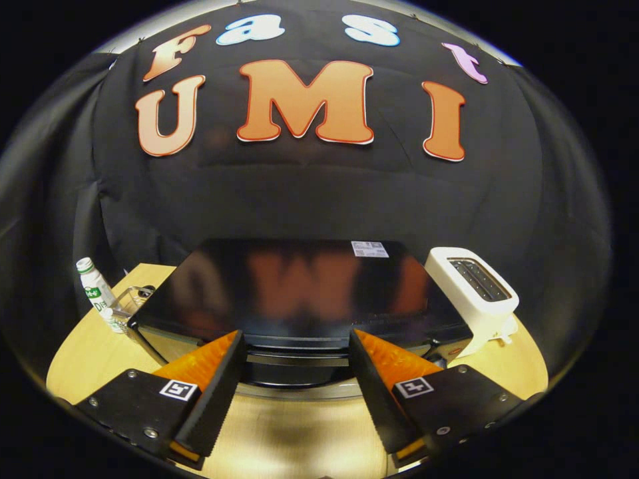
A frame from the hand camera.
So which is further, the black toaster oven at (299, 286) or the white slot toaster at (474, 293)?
The white slot toaster.

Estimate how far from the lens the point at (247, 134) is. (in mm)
Approximately 488 millimetres.

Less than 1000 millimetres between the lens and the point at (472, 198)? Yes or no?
yes

